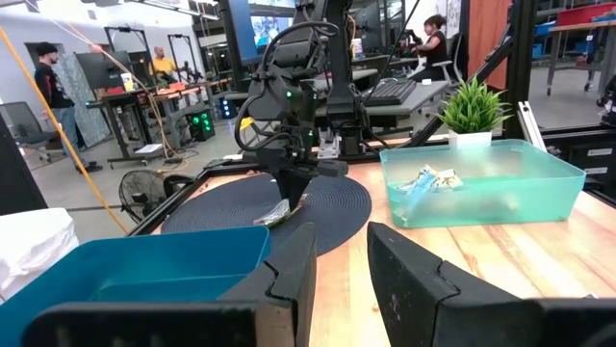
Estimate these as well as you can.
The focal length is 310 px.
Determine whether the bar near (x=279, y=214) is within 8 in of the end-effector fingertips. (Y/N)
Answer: N.
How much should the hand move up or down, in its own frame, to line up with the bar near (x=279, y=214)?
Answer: Down 7.1 in.
